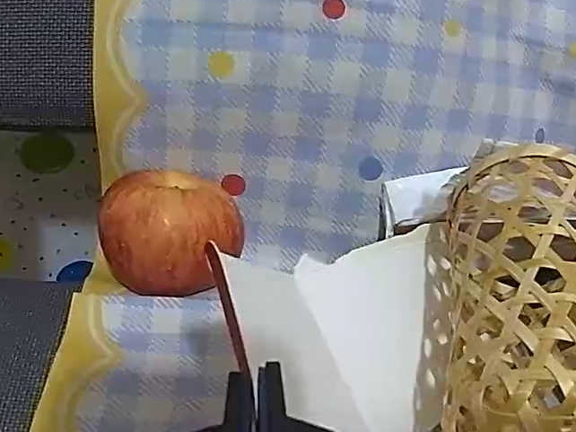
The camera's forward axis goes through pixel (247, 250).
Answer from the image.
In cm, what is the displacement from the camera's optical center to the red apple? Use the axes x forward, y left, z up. (28.1, 4.6, 1.7)
